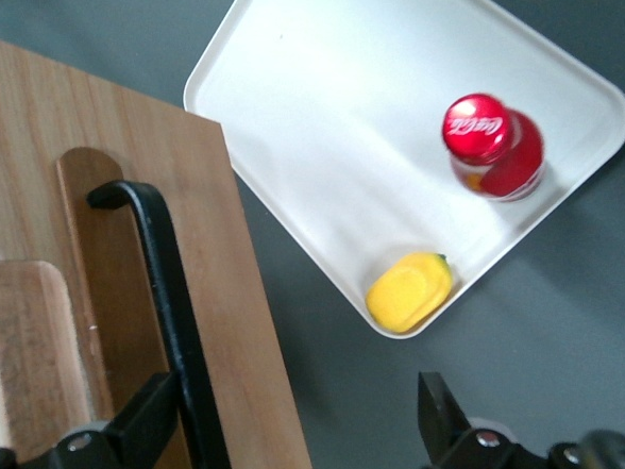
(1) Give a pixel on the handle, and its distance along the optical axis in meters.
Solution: x=166, y=291, 0.144 m
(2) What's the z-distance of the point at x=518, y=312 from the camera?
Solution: ~0.331 m.
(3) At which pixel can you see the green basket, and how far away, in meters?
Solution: I can't find the green basket in this picture.
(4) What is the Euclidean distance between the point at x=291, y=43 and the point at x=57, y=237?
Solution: ~0.347 m.
